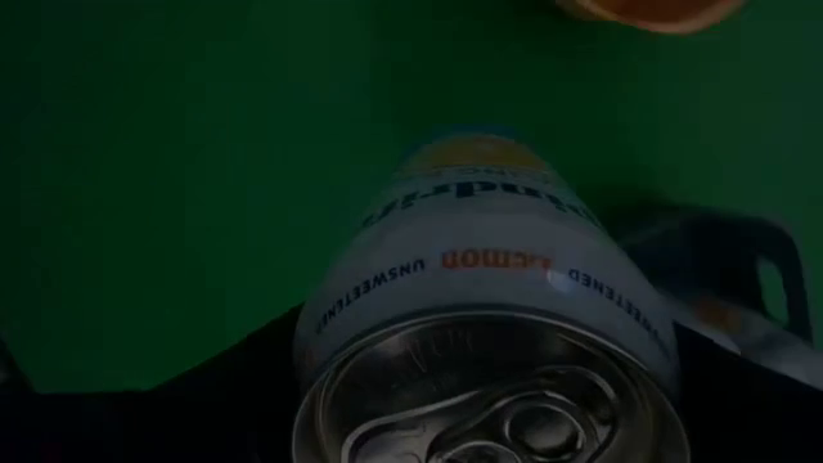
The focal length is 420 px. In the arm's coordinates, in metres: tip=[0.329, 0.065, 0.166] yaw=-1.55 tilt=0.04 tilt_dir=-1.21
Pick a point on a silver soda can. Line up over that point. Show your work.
Silver soda can: at (486, 347)
Going straight down, the gripper lands at: (455, 304)
Offset right in the picture ≈ -0.002 m
Offset up in the picture ≈ 0.019 m, after correcting for the viewing angle (in raw pixels, the point is below the landing spot)
Picture right, in the arm's axes = (cos(yaw), sin(yaw)) = (cos(-1.55), sin(-1.55)) = (0.021, -1.000)
Picture up, in the arm's axes = (-sin(yaw), cos(yaw)) = (1.000, 0.021)
Move = offset right × picture right + offset up × picture up = -0.002 × (0.021, -1.000) + 0.019 × (1.000, 0.021) = (0.019, 0.002) m
Goal = tip + move = (0.329, 0.065) + (0.019, 0.002) = (0.348, 0.067) m
Length of the move = √(0.019² + 0.002²) = 0.019 m
Lined up to begin with (within 0.02 m)? 0.019 < 0.02, so yes
